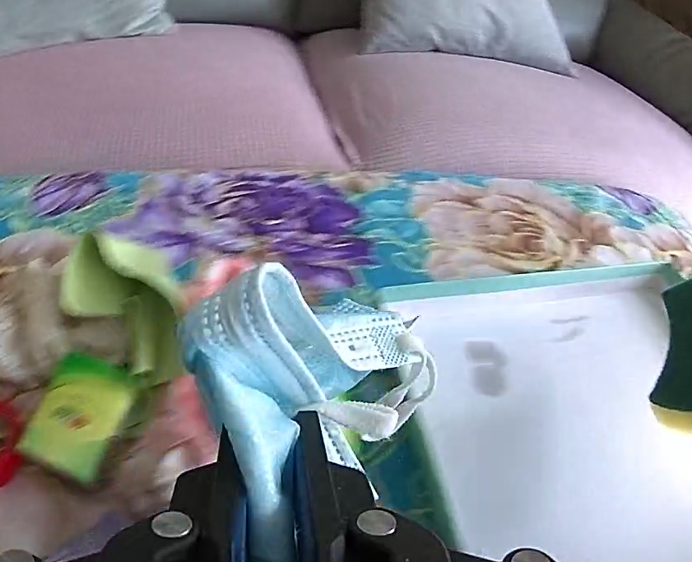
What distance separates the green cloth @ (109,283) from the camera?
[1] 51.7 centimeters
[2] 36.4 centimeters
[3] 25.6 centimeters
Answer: [3]
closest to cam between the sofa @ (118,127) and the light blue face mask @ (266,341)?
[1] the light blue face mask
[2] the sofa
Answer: [1]
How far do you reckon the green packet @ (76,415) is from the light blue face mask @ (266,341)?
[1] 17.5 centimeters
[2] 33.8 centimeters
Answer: [1]
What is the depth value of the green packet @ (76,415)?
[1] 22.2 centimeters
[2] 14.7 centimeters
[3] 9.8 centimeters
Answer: [1]
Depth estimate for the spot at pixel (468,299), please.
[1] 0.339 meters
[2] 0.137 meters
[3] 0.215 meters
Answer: [1]
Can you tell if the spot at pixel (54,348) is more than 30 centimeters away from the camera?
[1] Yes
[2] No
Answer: [2]
